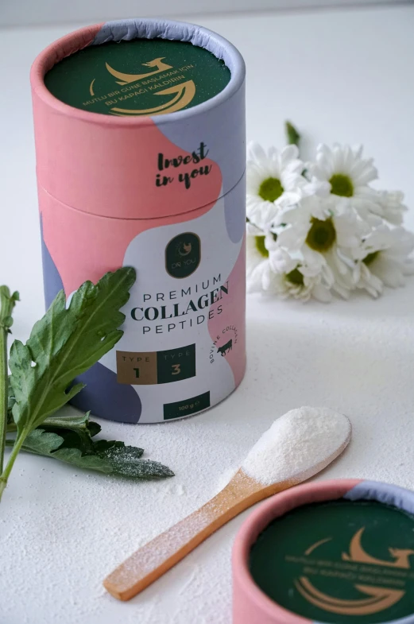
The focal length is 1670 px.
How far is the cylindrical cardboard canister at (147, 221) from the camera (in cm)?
61.7
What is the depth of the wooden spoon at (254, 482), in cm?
59.7
